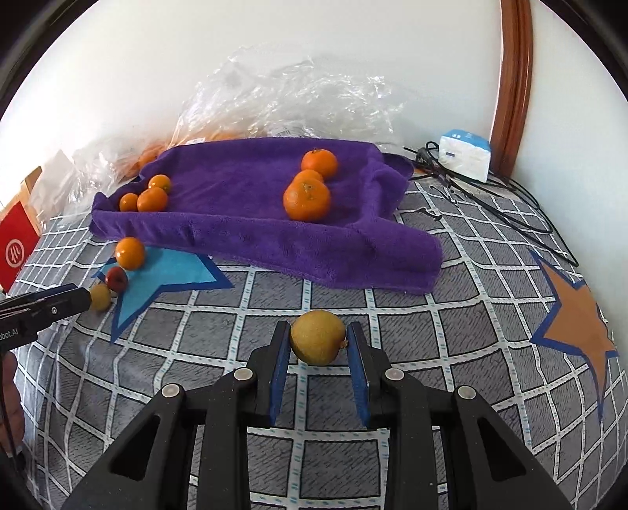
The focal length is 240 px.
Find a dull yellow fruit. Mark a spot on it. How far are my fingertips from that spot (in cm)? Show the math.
Where the fingertips would meet: pixel (320, 334), depth: about 12.9 cm
Dull yellow fruit: pixel (317, 335), depth: about 10.6 cm
Ahead = object depth - fingertip depth = 10.6 - 12.9 = -2.3 cm
Right of the fingertips: about -0.2 cm
Down from the fingertips: about -0.6 cm
Distance = sqrt(ahead^2 + right^2 + down^2) = sqrt((-2.3)^2 + (-0.2)^2 + (-0.6)^2) = 2.4 cm
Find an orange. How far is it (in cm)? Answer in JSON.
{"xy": [129, 250], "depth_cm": 16.8}
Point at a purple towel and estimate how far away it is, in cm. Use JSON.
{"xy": [225, 206], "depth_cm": 23.9}
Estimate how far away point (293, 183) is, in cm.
20.0
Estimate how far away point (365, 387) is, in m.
0.074
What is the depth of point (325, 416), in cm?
10.8
